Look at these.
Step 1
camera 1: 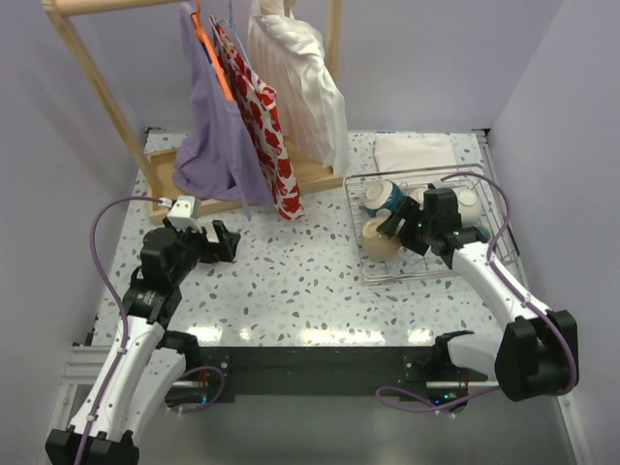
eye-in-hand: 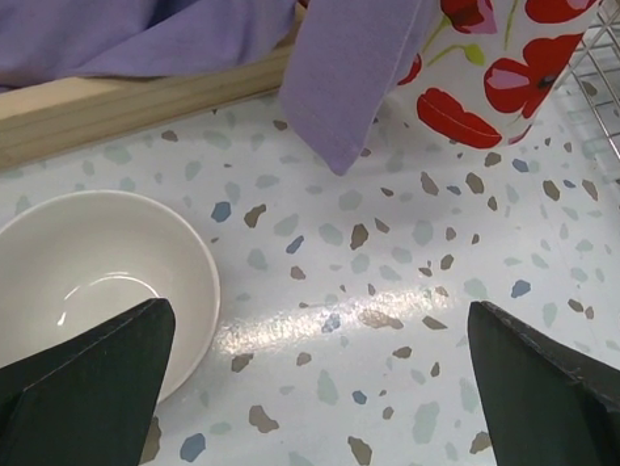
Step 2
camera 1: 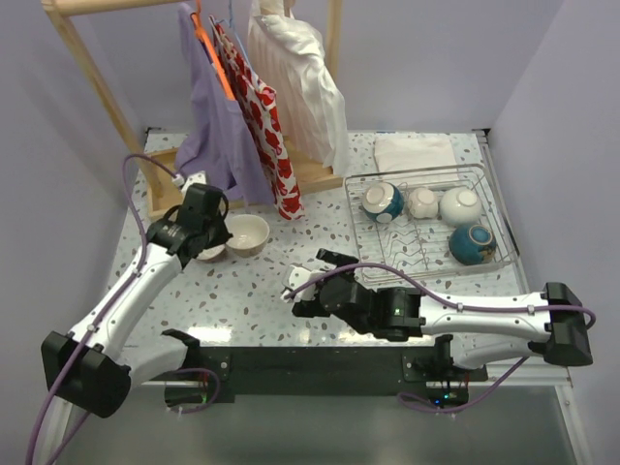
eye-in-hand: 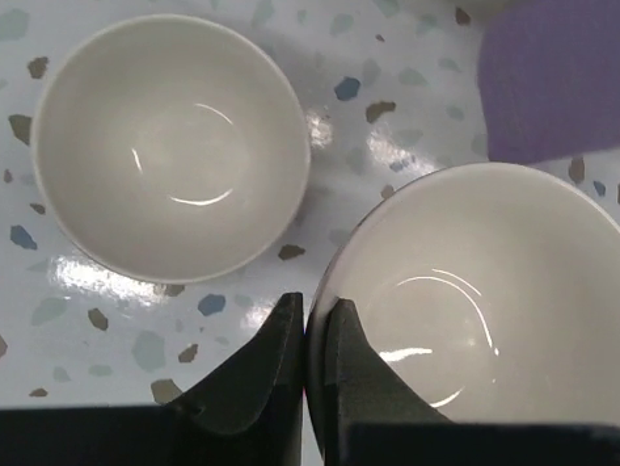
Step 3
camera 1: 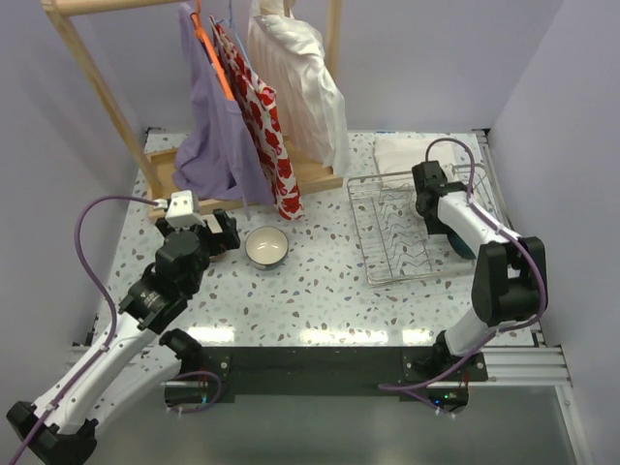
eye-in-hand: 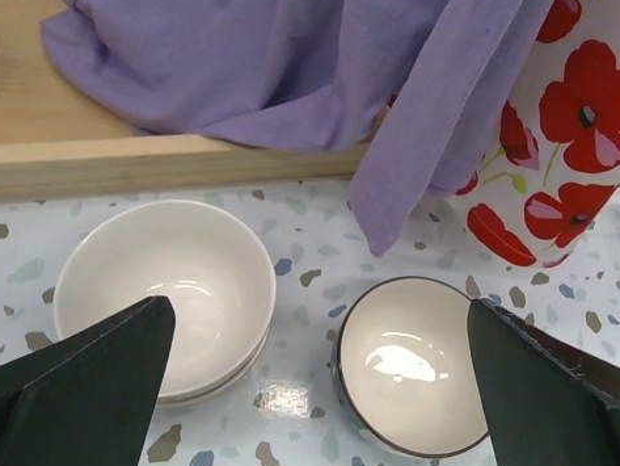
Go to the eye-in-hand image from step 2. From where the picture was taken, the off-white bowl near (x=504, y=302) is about 7.7 inches away.
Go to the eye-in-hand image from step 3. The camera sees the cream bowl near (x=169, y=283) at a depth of 13.3 inches.
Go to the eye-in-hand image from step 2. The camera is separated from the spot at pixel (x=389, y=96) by 11.6 inches.
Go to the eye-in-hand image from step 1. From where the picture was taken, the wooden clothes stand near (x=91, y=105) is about 12.1 inches away.
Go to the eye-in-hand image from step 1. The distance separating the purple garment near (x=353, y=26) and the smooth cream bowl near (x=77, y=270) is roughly 8.5 inches.
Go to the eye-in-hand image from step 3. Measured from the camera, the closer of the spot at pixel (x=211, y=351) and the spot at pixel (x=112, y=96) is the spot at pixel (x=211, y=351).
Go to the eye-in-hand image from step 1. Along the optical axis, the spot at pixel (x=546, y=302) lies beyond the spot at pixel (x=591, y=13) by 6.2 inches.
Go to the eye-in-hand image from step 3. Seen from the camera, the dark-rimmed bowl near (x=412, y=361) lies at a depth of 14.9 inches.
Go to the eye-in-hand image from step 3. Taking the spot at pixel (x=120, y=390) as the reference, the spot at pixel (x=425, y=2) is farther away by 4.8 inches.
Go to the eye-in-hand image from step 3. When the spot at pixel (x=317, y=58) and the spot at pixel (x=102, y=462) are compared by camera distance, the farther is the spot at pixel (x=317, y=58).
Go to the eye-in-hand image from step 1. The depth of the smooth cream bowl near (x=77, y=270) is 12.1 inches.
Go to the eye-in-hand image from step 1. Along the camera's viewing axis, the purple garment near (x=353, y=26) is 7.4 inches out.
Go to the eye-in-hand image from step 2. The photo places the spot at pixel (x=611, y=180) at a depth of 12.5 inches.
